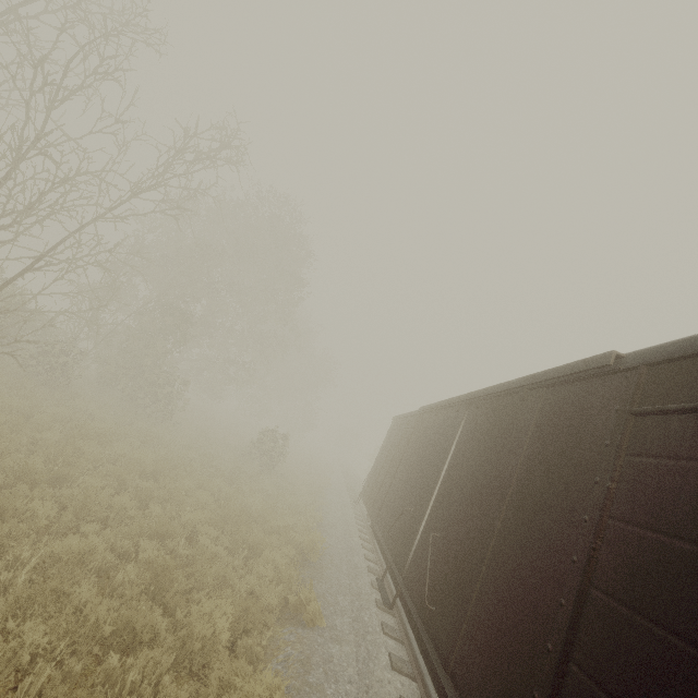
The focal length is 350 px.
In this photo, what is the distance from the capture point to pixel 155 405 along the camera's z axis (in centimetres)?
1711

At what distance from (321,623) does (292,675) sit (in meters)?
1.41

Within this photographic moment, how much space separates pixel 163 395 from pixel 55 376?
422cm

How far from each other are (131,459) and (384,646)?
858 centimetres

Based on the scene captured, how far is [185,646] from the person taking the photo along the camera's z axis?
183 inches

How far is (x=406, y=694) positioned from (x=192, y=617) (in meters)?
3.40

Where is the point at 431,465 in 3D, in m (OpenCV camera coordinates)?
(1.75, 2.46, 7.41)

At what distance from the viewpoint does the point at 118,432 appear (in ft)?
39.0

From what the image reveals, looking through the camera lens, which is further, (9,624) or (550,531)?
(9,624)

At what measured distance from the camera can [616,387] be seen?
3256mm

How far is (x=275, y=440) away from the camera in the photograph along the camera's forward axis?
1941 cm

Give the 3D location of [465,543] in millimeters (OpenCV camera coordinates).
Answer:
(1513, 2536, 4547)

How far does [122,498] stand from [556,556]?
7813mm

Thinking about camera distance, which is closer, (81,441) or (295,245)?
(81,441)

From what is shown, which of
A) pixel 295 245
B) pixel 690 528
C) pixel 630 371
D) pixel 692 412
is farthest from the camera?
pixel 295 245

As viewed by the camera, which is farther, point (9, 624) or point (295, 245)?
point (295, 245)

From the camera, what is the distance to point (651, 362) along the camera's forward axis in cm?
293

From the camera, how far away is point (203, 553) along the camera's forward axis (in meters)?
7.38

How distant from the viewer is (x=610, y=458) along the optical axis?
2.95m

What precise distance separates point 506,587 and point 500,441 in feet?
6.26

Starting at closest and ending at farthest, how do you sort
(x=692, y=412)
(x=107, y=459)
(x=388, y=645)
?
(x=692, y=412)
(x=388, y=645)
(x=107, y=459)

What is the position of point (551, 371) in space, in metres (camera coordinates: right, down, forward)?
(2.42, 0.27, 4.18)

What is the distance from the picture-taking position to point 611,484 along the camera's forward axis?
2.77 m
